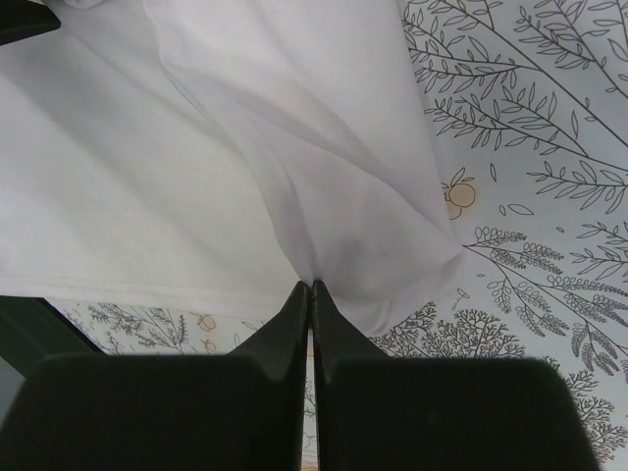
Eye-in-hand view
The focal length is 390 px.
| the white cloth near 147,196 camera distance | 21.0 centimetres |
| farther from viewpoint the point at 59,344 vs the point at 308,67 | the point at 59,344 |
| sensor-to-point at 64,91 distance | 19.8 centimetres |
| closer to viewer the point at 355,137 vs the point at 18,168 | the point at 355,137 |
